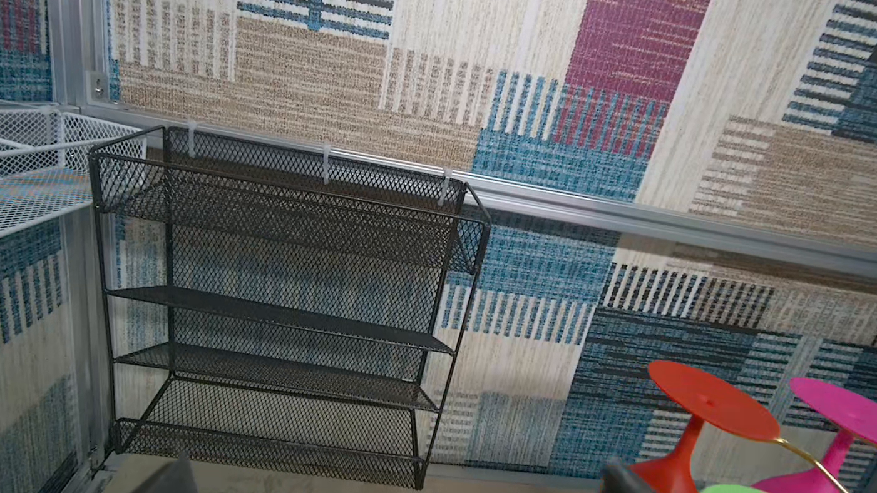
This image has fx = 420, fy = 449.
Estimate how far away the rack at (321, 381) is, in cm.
52.8
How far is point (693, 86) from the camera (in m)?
0.481
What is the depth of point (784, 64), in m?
0.478
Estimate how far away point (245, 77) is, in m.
0.454
